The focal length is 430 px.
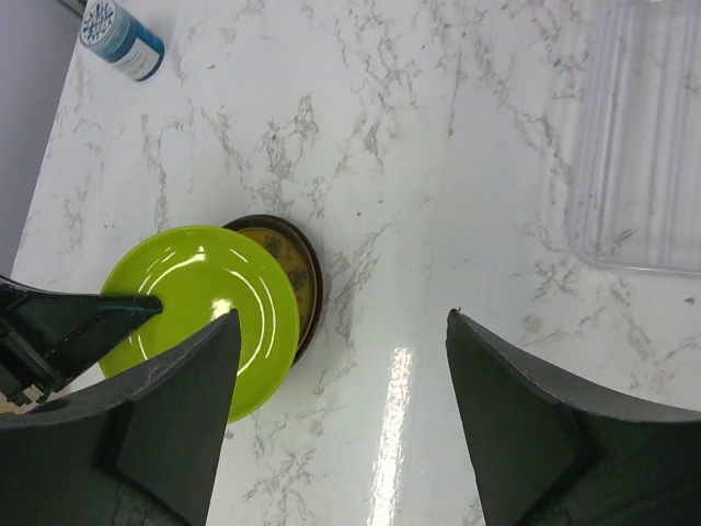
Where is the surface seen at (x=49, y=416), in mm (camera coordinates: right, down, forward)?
(-46, 24, 65)

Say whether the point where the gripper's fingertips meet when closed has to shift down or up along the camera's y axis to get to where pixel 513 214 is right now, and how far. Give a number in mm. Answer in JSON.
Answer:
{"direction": "up", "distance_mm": 59}

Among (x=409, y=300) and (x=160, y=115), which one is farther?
(x=160, y=115)

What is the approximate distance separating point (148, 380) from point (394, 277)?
0.284 m

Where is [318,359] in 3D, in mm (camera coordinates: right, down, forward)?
(-26, 84, 374)

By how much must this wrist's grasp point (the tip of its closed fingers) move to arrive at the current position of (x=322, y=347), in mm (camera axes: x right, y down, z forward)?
(-21, 53, 226)

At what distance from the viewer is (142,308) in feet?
1.057

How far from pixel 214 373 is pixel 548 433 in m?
0.085

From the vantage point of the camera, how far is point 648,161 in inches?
11.82

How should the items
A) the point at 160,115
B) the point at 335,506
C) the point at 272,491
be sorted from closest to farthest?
1. the point at 335,506
2. the point at 272,491
3. the point at 160,115

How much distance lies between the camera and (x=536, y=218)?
324 mm

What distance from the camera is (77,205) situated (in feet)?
1.834

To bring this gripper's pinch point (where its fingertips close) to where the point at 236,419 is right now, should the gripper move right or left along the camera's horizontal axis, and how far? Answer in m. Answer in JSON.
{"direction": "left", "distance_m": 0.081}

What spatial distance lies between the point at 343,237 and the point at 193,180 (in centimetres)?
20.6

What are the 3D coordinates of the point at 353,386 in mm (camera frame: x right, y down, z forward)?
(4, 102, 357)

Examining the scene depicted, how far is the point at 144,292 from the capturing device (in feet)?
1.096

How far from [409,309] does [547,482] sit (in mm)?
275

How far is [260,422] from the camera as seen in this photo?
0.385 meters

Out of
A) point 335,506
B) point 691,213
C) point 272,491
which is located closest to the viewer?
point 691,213

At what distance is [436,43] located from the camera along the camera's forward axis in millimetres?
388

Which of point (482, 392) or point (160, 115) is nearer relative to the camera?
point (482, 392)

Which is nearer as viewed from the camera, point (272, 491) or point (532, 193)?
point (532, 193)

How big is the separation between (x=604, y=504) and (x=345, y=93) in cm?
41.1

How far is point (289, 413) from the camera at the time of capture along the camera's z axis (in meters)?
0.376

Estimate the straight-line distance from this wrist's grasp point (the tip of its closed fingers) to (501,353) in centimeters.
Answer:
6.0

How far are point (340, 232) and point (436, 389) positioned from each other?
15.8 cm

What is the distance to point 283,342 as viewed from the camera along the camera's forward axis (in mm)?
322
